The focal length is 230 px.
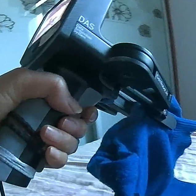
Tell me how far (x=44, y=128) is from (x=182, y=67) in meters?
1.568

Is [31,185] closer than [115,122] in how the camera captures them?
Yes

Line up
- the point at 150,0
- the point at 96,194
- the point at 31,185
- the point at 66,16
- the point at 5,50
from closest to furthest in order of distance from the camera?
the point at 66,16 < the point at 96,194 < the point at 31,185 < the point at 5,50 < the point at 150,0

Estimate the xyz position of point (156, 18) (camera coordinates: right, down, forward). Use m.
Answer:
(0.384, -0.564, 1.513)

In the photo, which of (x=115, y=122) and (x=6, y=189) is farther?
(x=115, y=122)

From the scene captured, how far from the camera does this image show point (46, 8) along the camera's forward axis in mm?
980

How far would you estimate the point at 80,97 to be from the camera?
0.207 meters

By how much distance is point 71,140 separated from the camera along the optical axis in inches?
7.91

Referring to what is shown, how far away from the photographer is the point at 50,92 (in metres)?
0.182

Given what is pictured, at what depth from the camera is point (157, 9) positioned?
1.523 meters

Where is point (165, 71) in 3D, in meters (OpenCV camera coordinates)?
(0.454, -0.196, 1.545)

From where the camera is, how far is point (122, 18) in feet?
4.194

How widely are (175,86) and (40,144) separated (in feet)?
5.101

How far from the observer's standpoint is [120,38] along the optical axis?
1.259 m

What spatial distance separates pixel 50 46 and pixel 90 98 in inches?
2.50

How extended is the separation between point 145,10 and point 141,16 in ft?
0.217

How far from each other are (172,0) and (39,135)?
1710mm

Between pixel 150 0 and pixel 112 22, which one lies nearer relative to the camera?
pixel 112 22

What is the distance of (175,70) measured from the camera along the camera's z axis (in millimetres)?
1603

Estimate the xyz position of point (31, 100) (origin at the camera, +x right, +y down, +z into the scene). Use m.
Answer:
(-0.055, 0.001, 0.186)

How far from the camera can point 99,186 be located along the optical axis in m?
0.415

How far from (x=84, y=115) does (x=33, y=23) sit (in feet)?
2.770

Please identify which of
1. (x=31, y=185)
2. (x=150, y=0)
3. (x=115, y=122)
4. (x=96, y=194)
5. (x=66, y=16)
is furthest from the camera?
(x=150, y=0)
